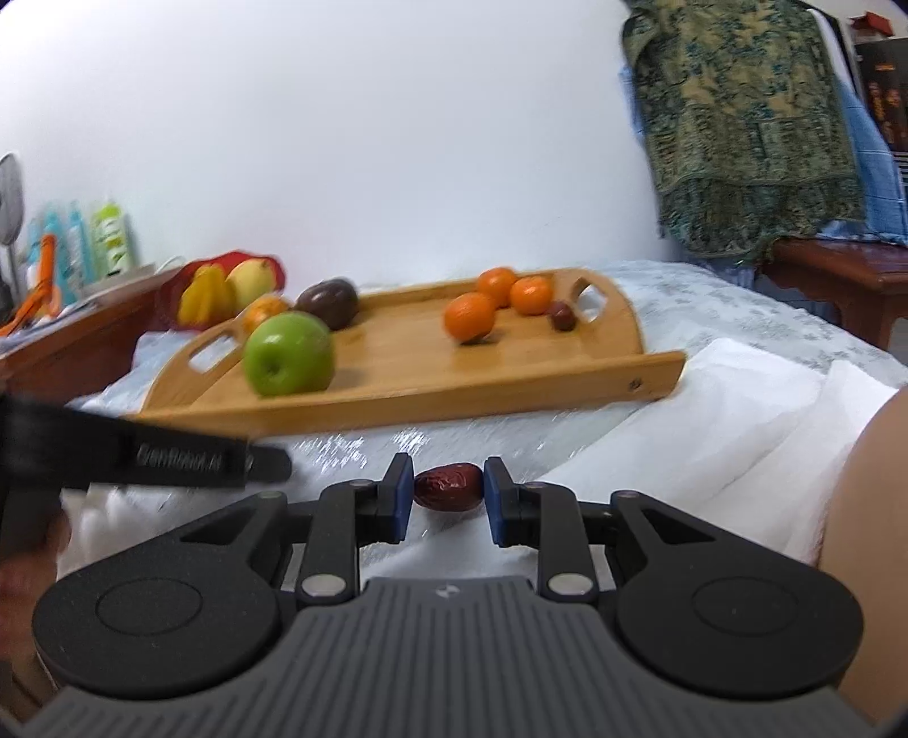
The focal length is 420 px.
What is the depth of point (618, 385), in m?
0.212
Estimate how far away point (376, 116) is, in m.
0.696
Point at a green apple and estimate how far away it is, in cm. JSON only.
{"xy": [288, 355], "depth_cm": 23.5}
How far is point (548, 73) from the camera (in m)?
0.662
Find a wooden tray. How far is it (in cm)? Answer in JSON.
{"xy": [402, 370], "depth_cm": 29.4}
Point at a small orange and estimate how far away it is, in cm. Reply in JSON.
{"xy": [471, 313], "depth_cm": 29.9}
